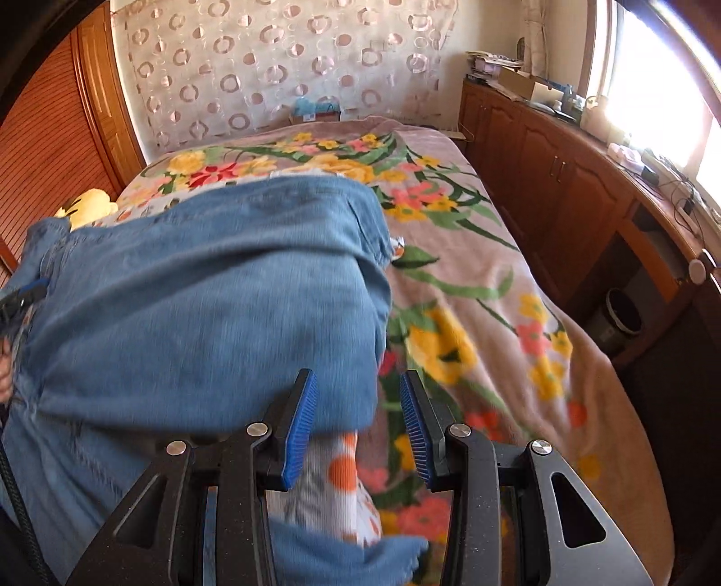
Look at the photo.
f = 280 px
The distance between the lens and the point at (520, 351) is 15.7 in.
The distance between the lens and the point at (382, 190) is 28.4 in.
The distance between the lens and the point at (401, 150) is 35.0 in.
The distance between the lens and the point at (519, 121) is 38.4 in.
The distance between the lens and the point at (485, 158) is 54.4 in.
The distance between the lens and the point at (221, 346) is 4.7 in.
